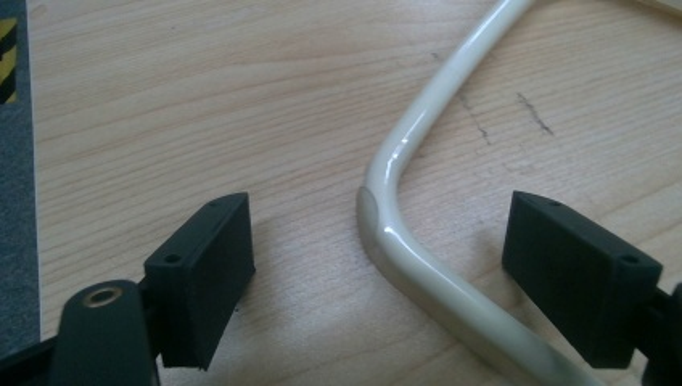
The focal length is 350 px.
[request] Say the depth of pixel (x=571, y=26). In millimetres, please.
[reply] approx. 141 mm
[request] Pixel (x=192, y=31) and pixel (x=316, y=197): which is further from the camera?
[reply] pixel (x=192, y=31)
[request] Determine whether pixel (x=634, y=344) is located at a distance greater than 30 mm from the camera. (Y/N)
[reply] Y
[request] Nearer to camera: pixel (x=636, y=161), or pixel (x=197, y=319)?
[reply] pixel (x=197, y=319)
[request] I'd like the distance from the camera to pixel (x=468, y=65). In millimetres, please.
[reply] approx. 122 mm
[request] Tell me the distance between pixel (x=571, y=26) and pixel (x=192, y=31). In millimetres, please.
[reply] approx. 156 mm
